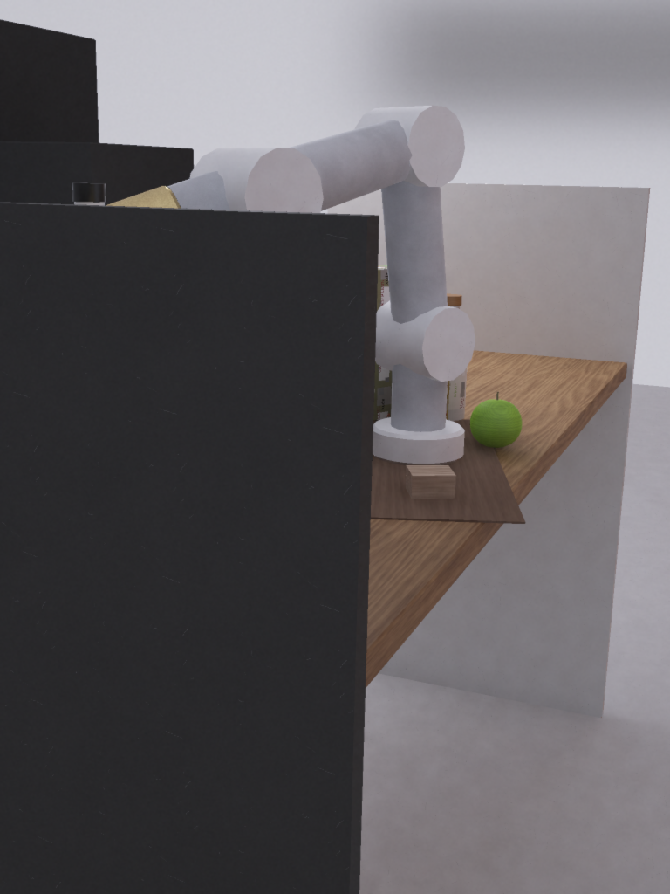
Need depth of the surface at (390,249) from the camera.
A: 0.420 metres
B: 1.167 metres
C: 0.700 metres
B: 1.167 metres
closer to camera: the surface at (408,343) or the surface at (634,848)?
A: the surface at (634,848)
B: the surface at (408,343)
B: the surface at (408,343)
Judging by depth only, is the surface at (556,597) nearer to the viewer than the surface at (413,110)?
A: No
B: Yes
A: No
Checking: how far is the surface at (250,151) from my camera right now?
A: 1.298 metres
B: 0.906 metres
B: 0.906 metres
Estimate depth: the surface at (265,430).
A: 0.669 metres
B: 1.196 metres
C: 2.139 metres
A: 0.669 metres
